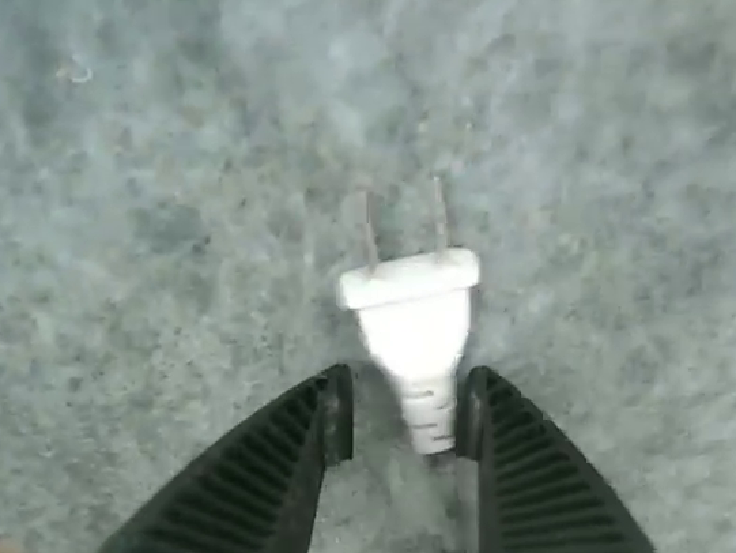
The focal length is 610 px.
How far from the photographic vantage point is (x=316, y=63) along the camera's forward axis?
0.102 m

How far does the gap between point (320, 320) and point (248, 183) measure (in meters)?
0.028

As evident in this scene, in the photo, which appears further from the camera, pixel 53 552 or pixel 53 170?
pixel 53 552

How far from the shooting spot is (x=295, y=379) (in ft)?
0.395

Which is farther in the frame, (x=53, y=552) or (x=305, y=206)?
(x=53, y=552)

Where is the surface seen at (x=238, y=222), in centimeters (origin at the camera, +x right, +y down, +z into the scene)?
(-2.3, -0.9, 11.0)

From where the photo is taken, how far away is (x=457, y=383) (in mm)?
121

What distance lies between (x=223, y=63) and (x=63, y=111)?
27 millimetres

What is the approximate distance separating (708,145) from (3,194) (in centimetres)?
12.3

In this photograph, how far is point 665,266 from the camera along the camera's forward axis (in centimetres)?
11.7

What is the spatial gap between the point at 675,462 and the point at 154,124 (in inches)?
4.93

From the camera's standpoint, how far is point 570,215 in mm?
112

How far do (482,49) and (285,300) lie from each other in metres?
0.056

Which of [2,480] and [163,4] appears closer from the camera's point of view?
[163,4]

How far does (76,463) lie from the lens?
124 mm

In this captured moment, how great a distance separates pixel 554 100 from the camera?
10.6cm

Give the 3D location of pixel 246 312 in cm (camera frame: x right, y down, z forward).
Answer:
(-2.2, 0.7, 11.5)

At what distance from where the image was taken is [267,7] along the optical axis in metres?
0.099

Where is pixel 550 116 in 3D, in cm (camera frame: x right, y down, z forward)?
(3.2, -2.8, 10.7)

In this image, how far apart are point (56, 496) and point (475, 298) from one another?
0.093m

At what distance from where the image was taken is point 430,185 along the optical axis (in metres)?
0.109
